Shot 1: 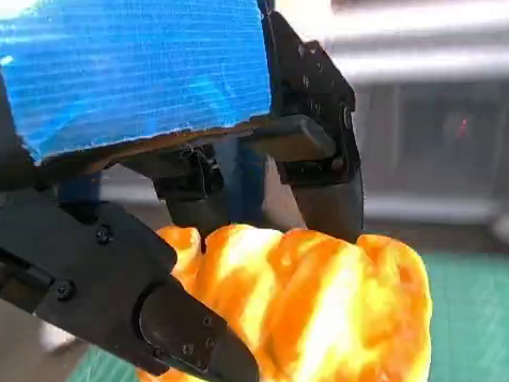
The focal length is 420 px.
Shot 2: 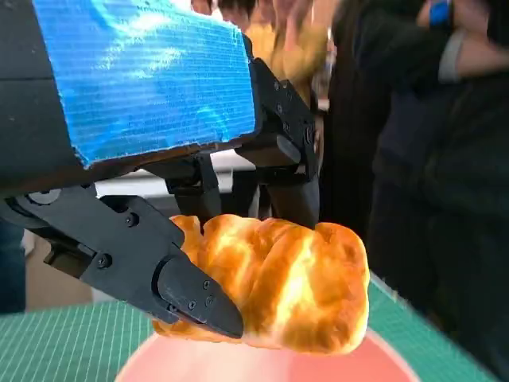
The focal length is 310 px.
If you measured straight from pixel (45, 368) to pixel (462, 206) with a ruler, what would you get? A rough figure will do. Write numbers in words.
five hundred fifty millimetres
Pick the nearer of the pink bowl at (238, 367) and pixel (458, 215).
the pink bowl at (238, 367)
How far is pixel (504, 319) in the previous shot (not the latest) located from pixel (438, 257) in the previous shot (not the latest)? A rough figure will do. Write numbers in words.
sixty-six millimetres
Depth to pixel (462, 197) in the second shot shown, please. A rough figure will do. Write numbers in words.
four hundred thirty-seven millimetres
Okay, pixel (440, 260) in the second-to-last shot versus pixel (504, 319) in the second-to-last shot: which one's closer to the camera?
pixel (504, 319) in the second-to-last shot
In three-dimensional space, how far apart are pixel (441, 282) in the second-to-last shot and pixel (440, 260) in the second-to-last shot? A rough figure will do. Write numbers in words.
twenty-three millimetres
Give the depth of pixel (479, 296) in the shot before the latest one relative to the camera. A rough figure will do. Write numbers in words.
two hundred eighty millimetres
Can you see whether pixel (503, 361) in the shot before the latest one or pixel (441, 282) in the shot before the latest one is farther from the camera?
pixel (441, 282) in the shot before the latest one
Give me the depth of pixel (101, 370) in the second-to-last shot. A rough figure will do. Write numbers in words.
two hundred seventy-four millimetres
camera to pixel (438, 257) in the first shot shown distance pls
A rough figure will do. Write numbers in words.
three hundred seventeen millimetres
